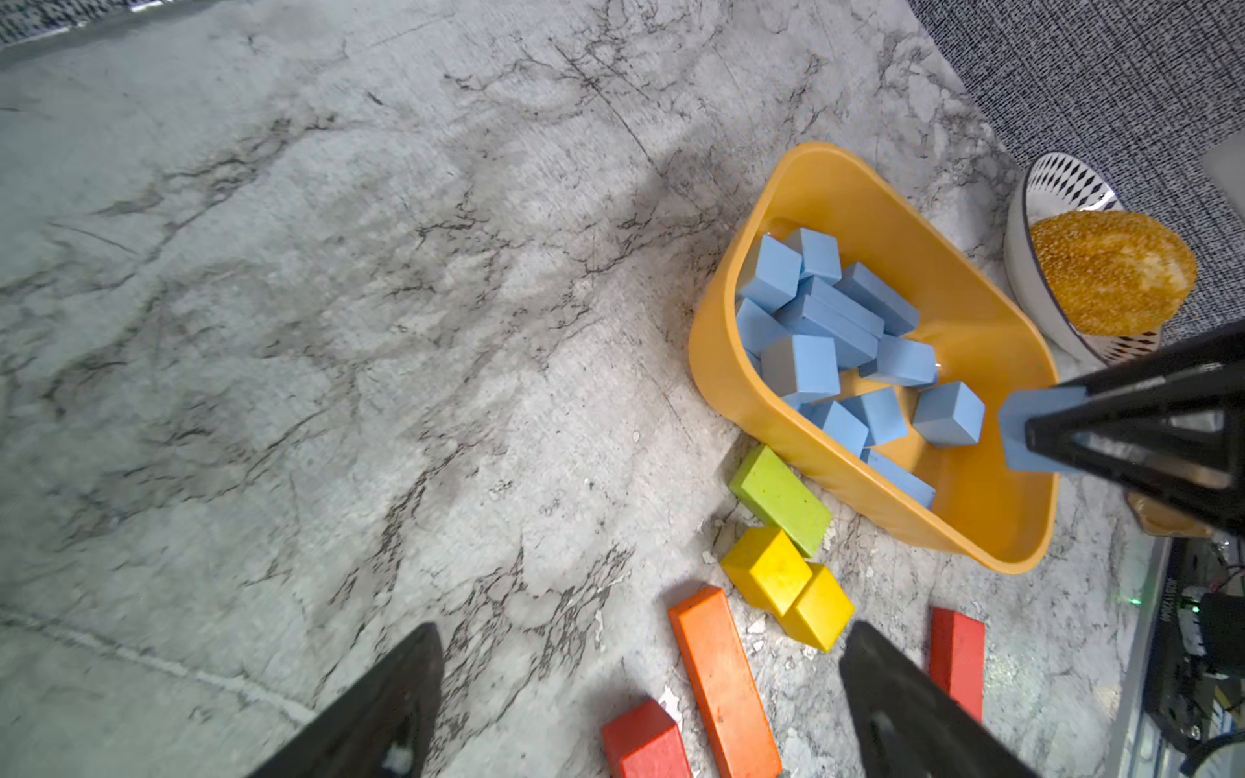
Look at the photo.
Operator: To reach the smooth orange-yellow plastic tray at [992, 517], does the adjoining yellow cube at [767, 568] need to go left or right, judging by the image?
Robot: Right
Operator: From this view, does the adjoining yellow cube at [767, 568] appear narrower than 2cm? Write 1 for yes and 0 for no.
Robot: 0
